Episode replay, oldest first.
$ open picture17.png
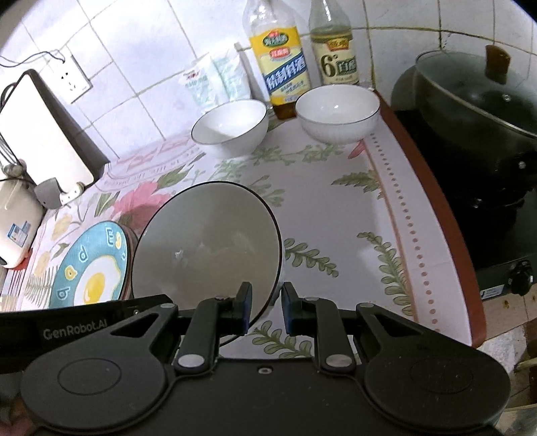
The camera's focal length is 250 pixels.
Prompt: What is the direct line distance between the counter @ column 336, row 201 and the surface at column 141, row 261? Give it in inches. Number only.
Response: 8.2

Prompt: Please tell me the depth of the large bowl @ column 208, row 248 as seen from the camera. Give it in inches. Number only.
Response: 7.2

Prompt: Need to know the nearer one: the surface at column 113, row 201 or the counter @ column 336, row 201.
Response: counter @ column 336, row 201

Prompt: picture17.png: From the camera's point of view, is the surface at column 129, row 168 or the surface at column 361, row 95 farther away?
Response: surface at column 129, row 168

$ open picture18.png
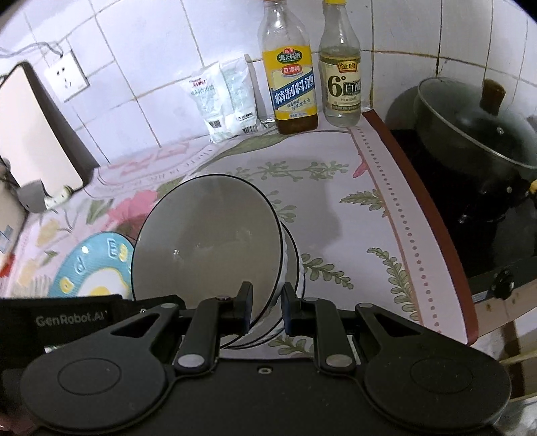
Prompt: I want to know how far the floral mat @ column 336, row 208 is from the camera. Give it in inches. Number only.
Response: 11.6

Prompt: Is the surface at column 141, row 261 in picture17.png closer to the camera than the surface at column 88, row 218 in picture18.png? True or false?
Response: True

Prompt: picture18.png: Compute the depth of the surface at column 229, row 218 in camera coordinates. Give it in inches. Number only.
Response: 6.9

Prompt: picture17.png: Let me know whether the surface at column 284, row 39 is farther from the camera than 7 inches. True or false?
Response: True

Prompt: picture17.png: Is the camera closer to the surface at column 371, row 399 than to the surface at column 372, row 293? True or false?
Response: True

